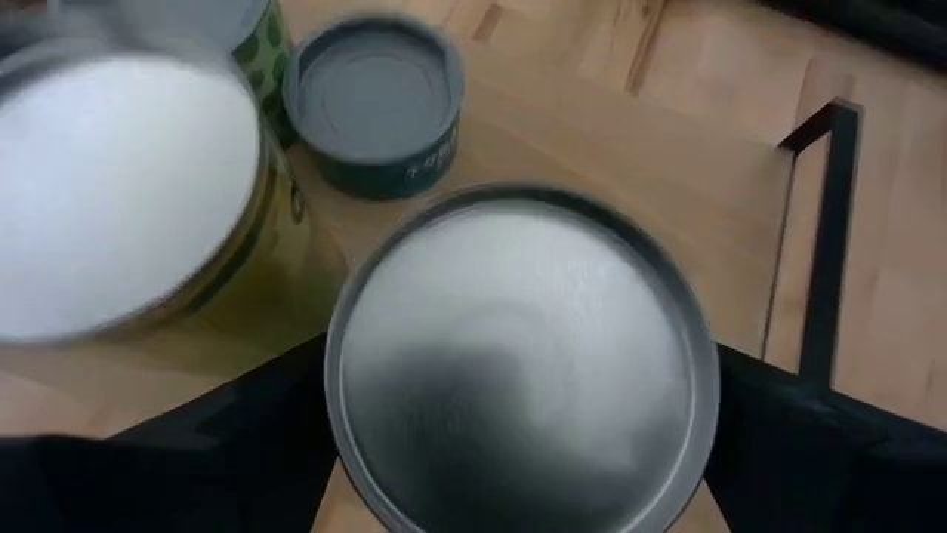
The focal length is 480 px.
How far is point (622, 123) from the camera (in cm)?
21.9
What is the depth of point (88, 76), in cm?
9.2
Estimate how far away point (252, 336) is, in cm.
11.8
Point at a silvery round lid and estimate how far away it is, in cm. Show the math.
Position in the image: (524, 387)
Opposite edges: (327, 359), (715, 359)
Apparent size = 715 - 327 = 388 px
Physical size: about 6.6 cm
Depth = focal length * physical size / apparent size = 480 * 6.6 / 388 = 8.2 cm
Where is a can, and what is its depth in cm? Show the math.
Position in the image: (373, 82)
Opposite edges: (286, 107), (459, 107)
Apparent size = 459 - 286 = 173 px
Physical size: about 6.3 cm
Depth = focal length * physical size / apparent size = 480 * 6.3 / 173 = 17.5 cm
